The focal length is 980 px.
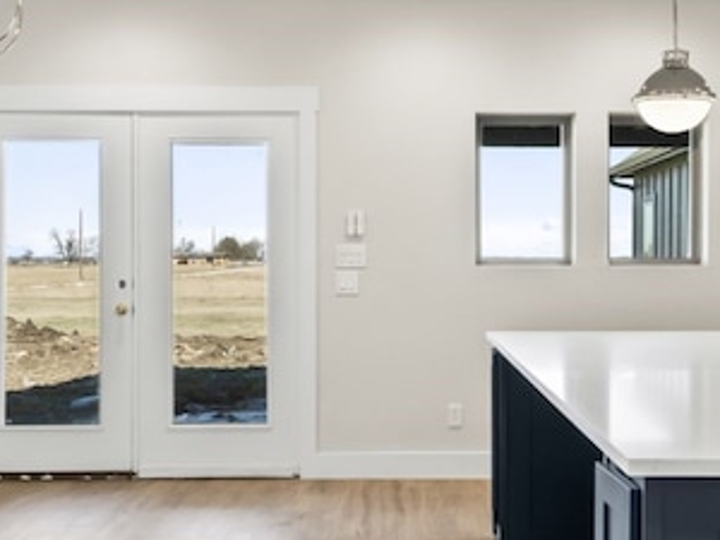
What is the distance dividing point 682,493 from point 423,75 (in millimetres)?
3941

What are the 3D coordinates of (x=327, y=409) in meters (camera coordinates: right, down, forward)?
(-0.16, 0.73, 5.16)

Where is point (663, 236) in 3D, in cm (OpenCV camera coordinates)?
(169, -19, 535)

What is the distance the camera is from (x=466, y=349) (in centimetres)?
514

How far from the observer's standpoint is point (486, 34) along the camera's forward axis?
515 cm

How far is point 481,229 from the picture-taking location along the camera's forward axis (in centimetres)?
532

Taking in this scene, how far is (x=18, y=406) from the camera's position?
523 centimetres

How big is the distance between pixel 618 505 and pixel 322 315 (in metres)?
3.61

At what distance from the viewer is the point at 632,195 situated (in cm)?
532

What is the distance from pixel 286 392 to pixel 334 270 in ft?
2.27

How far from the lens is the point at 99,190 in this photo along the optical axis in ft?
17.1

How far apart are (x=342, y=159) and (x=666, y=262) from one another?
1808 mm

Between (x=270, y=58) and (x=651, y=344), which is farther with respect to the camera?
(x=270, y=58)

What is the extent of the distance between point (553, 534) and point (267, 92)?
2.72 metres

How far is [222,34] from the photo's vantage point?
17.1ft

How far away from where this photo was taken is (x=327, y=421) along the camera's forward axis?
16.9 feet

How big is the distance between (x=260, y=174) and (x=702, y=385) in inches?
129

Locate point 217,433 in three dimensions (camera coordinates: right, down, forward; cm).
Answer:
(-74, 86, 520)

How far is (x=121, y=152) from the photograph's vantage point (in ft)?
17.1

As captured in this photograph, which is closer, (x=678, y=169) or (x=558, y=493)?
(x=558, y=493)
